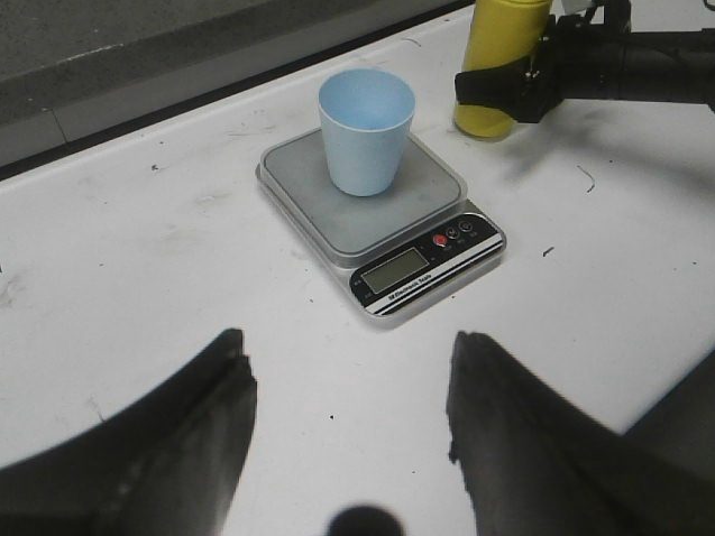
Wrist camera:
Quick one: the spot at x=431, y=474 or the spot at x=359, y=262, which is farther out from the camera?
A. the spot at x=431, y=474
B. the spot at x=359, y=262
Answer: B.
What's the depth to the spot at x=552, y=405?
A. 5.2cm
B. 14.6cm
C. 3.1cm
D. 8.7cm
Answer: D.
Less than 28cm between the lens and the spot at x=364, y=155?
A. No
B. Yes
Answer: A.
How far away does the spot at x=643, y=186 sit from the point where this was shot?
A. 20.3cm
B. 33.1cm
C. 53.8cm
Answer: C.
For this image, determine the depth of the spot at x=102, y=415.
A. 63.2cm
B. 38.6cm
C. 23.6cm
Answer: B.
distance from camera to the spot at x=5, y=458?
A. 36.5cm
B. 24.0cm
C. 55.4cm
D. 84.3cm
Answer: A.
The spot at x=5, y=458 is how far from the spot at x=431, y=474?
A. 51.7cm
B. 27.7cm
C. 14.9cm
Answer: B.
